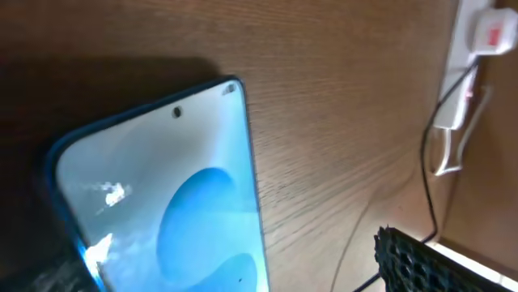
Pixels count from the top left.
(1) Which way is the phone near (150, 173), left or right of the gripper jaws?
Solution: For the phone near (150, 173), it's left.
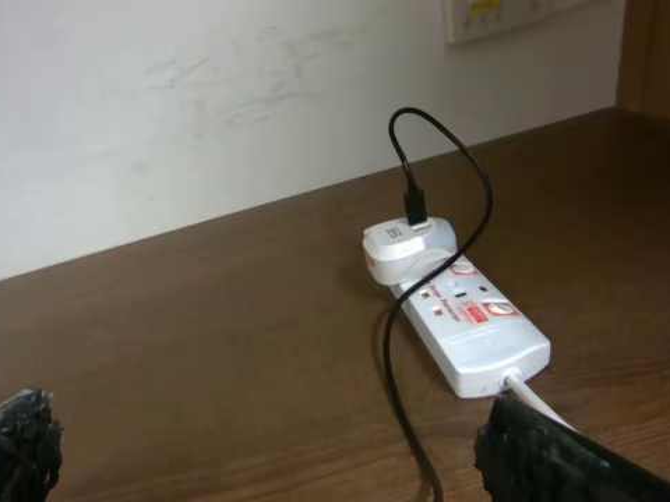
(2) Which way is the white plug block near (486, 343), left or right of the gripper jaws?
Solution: For the white plug block near (486, 343), it's right.
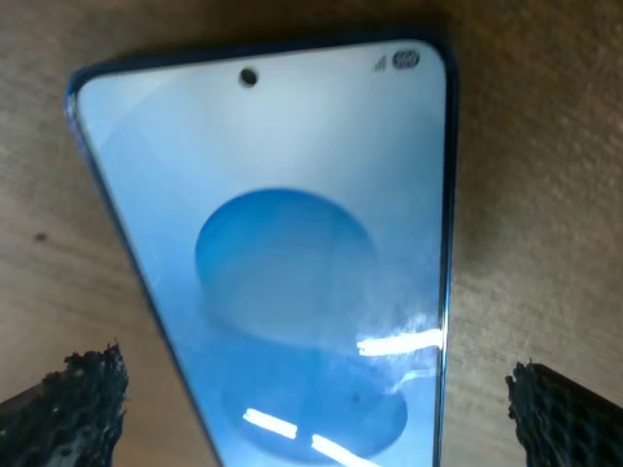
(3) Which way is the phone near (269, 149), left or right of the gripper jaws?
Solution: For the phone near (269, 149), it's left.
